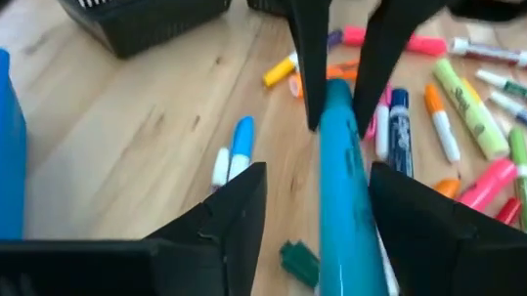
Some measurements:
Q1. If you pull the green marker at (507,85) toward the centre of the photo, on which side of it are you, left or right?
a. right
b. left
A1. b.

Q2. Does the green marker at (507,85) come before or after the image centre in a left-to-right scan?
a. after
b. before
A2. a.

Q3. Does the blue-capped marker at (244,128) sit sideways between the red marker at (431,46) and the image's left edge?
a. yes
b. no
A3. a.

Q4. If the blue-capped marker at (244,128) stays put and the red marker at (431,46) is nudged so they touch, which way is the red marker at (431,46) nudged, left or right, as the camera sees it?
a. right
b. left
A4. b.

